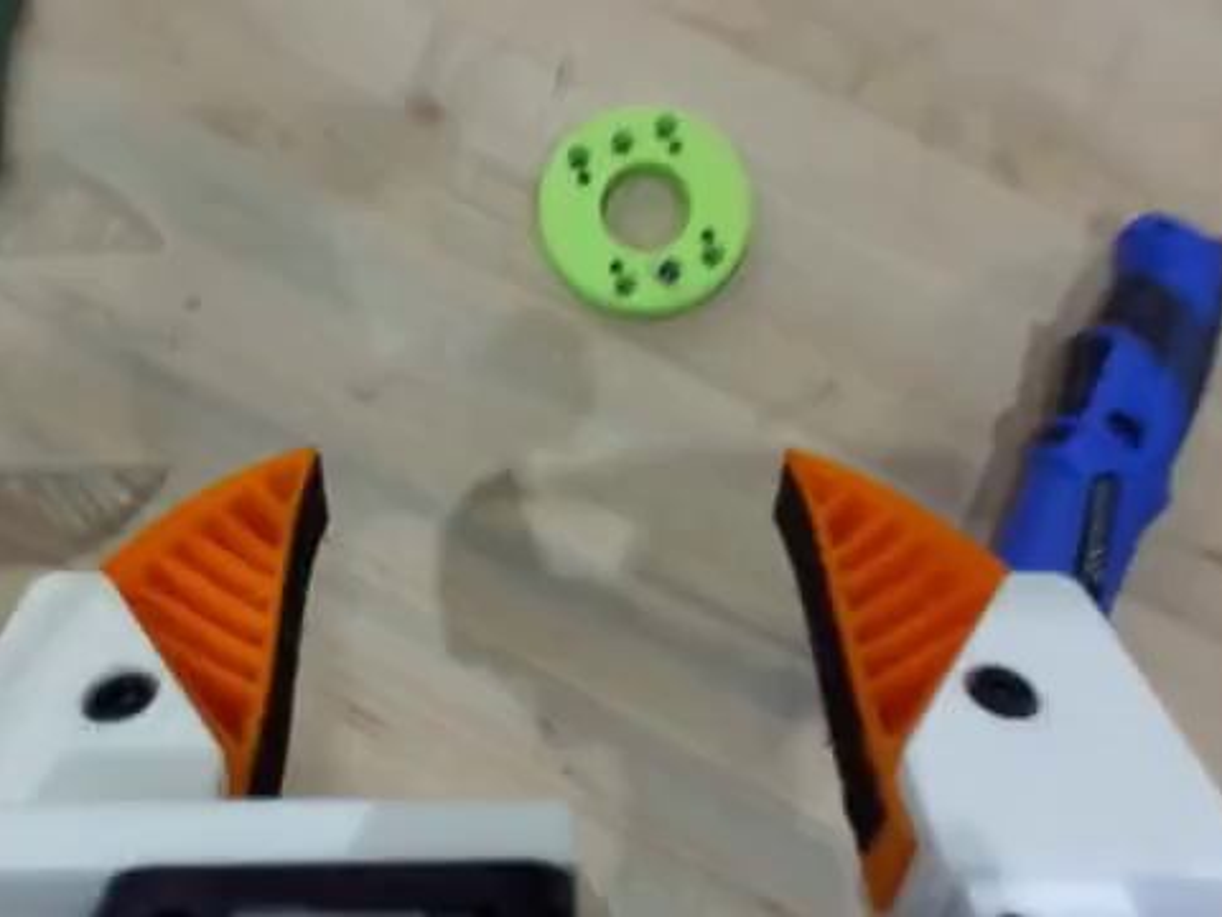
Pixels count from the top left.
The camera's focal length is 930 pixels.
What is the direct line distance between the blue screwdriver located at (x=1126, y=406) and the lime-green disc located at (x=642, y=210)?
20.8cm

Quick one: is the lime-green disc under 4cm wide?
No

